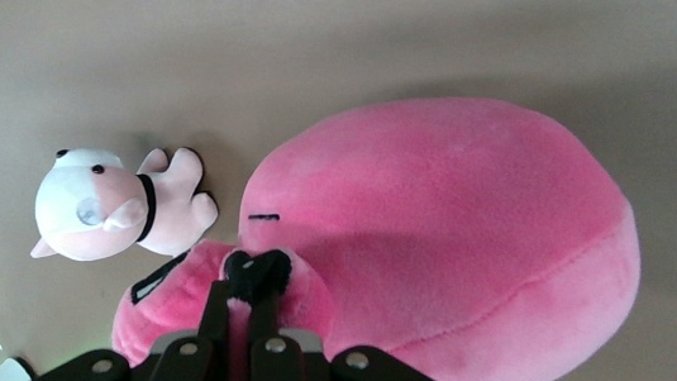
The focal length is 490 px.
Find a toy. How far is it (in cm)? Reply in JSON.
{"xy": [94, 208], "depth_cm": 45.1}
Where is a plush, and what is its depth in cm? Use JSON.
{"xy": [457, 237], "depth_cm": 18.7}
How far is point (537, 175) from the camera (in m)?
0.21
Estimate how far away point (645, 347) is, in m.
0.35
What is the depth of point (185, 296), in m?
0.16
